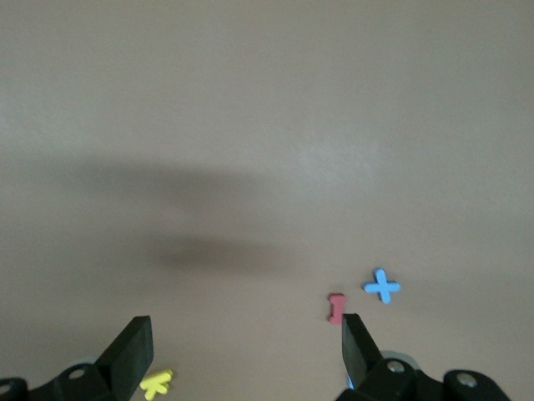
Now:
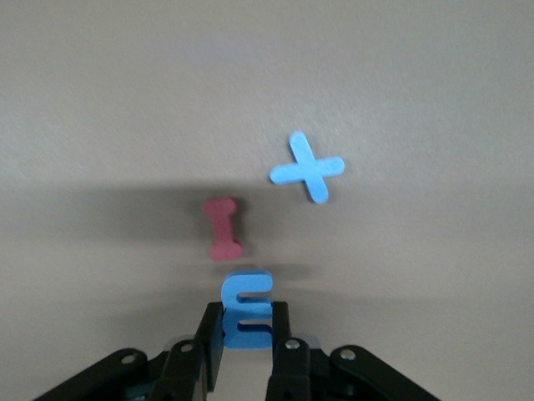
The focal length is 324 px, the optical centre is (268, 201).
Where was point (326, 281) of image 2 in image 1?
[381, 339]
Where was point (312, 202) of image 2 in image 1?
[381, 302]
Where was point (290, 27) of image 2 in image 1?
[385, 219]
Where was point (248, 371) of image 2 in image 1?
[335, 379]
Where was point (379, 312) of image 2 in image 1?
[404, 357]
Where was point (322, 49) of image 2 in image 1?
[398, 231]
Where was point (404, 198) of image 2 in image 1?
[424, 305]
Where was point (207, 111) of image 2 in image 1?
[338, 253]
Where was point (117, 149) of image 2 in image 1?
[292, 265]
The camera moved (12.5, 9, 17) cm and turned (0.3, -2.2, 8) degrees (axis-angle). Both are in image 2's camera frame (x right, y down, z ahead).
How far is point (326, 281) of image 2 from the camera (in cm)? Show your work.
In image 1: (381, 339)
Lens distortion: small
Corrected for the turn = (381, 339) rotated by (-0.3, 2.2, -8) degrees = (414, 325)
Shift in x = 414 - 326 = 88 px
Pixels from centre = 414 - 268 = 146 px
Depth = (focal length * move right - pixels from centre * move ahead) / shift = (324 * 12.5 - 146 * 17) / 88 = (4050 - 2482) / 88 = 1568 / 88 = 17.8 cm
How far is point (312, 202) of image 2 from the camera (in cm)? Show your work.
In image 1: (381, 302)
Lens distortion: small
Corrected for the turn = (381, 302) rotated by (-0.3, 2.2, -8) degrees = (409, 288)
Shift in x = 409 - 312 = 97 px
Pixels from centre = 409 - 268 = 141 px
Depth = (focal length * move right - pixels from centre * move ahead) / shift = (324 * 12.5 - 141 * 17) / 97 = (4050 - 2397) / 97 = 1653 / 97 = 17.0 cm
